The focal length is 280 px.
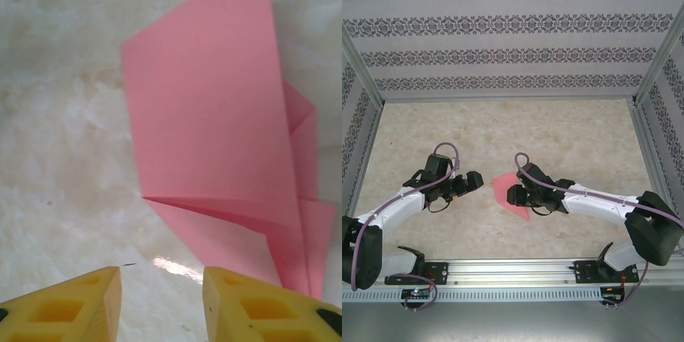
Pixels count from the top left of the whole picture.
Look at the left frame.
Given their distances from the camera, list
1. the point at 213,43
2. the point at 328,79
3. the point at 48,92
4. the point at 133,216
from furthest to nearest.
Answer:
the point at 48,92
the point at 133,216
the point at 213,43
the point at 328,79

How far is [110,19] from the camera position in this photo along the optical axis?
18.7cm

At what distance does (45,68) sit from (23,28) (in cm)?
4.6

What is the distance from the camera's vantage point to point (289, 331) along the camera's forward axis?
0.189ft

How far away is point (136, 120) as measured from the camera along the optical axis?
17.9 centimetres

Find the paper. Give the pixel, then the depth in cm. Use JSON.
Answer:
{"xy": [211, 121], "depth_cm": 15.5}

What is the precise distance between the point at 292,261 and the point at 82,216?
0.140 m

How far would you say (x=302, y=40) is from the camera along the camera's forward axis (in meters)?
0.136

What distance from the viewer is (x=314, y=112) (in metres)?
0.135

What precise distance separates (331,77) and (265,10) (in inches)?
1.81

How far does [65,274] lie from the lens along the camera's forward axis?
8.31 inches

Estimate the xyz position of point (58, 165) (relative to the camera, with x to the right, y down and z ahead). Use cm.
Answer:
(-8.6, -0.5, 21.2)

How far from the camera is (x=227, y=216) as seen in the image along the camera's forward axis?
15.3 centimetres

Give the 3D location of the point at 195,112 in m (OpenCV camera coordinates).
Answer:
(0.013, -0.033, 0.160)

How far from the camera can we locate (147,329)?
179 mm

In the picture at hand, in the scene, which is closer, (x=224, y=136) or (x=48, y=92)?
(x=224, y=136)

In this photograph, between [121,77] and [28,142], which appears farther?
[28,142]
